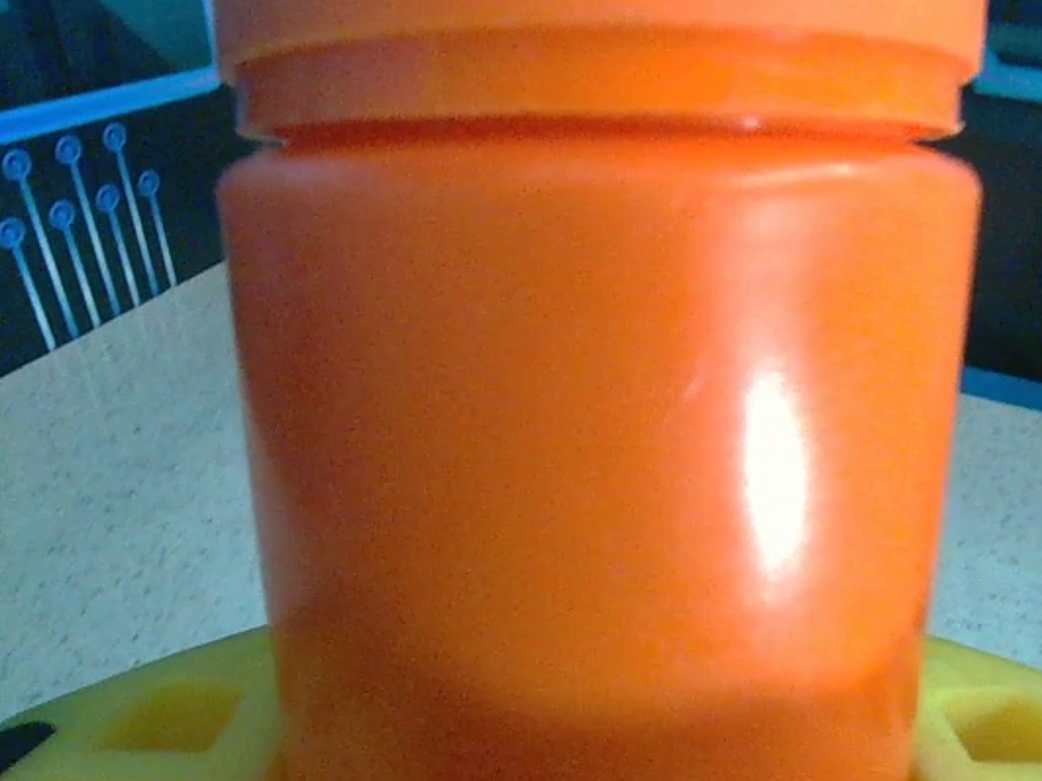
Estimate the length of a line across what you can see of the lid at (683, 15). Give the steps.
Physical size ≈ 5.1 cm
Opposite edges: (216, 15), (984, 15)
Apparent size = 984 - 216 = 768 px
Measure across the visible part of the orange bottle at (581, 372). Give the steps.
Physical size ≈ 5.0 cm
Opposite edges: (244, 372), (956, 372)
Apparent size = 956 - 244 = 712 px
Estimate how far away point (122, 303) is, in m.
0.570
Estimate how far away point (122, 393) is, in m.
0.488
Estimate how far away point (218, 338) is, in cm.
55.2
